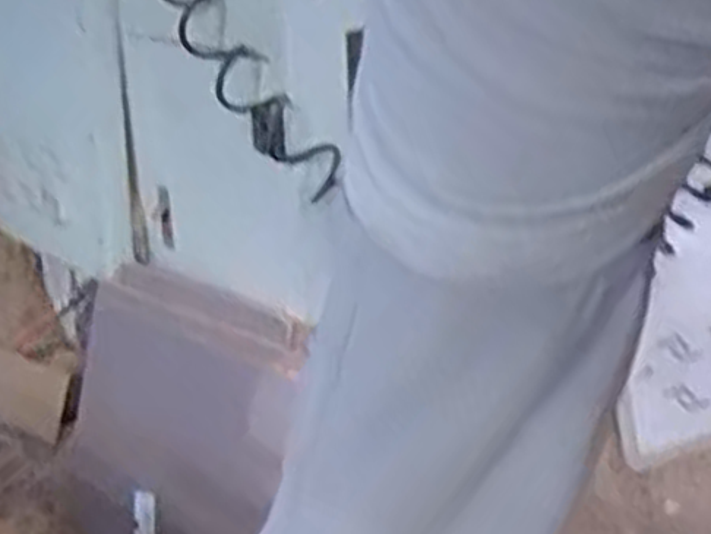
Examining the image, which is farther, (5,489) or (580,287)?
(5,489)

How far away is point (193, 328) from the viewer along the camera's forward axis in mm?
1508

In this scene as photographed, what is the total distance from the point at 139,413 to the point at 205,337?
13.4 centimetres

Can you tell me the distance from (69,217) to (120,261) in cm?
14.2

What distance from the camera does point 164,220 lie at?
152.7 cm

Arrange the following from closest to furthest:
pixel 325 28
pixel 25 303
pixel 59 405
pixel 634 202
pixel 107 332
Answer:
pixel 634 202 → pixel 325 28 → pixel 107 332 → pixel 59 405 → pixel 25 303

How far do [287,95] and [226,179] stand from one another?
320 mm

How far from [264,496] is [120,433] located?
8.85 inches

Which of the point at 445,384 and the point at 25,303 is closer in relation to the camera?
the point at 445,384

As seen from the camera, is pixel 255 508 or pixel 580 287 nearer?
pixel 580 287

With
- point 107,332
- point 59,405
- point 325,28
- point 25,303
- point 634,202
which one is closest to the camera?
point 634,202

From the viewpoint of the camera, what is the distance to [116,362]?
1462 mm

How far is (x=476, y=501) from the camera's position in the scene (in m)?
0.32

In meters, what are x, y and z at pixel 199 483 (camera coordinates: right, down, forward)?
(-0.209, 0.290, 1.497)

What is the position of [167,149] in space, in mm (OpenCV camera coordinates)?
(-260, -162, 1543)

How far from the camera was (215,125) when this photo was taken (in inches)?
60.14

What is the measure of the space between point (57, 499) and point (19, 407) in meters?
0.23

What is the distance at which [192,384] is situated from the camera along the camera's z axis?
1494 mm

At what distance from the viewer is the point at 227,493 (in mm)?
1515

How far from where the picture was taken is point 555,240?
27.8 cm

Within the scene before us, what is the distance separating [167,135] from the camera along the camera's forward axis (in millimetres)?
1542

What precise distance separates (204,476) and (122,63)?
584mm

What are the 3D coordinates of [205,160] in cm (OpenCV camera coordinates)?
(-20.5, -14.6, 152.7)
